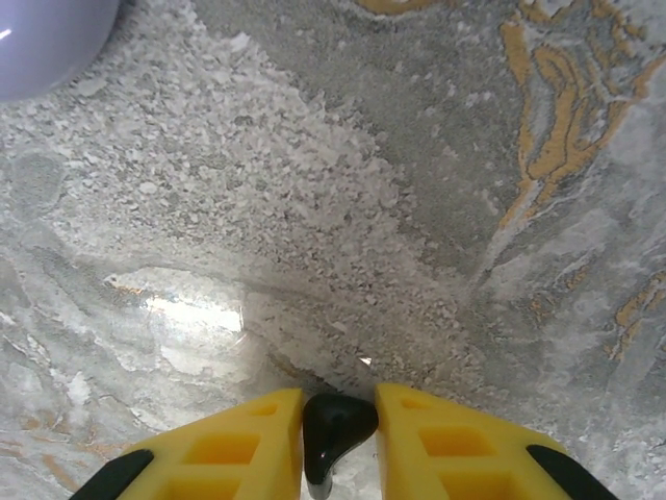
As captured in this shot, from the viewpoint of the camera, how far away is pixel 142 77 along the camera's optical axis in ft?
0.240

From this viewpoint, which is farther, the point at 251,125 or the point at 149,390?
the point at 149,390

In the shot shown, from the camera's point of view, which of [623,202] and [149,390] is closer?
[623,202]

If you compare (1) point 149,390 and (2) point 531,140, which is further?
(1) point 149,390

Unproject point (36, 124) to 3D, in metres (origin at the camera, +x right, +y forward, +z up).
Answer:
(-0.058, 0.078, 0.024)

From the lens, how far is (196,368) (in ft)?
0.310

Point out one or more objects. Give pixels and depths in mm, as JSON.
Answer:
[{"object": "marble table", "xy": [343, 208], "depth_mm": 79}]

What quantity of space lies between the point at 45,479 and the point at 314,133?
120 mm

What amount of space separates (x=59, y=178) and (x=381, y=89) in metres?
0.066

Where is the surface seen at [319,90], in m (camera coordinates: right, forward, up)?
(-0.003, 0.072, 0.028)

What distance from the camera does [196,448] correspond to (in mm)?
68

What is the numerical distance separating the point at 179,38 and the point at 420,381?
0.274 feet

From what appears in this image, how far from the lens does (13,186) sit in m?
0.082

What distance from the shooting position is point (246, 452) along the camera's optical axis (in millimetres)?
72

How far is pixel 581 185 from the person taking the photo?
0.074 m

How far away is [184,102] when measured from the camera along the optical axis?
7.4 centimetres

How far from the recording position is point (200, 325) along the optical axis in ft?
0.297

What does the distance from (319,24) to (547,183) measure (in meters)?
0.049
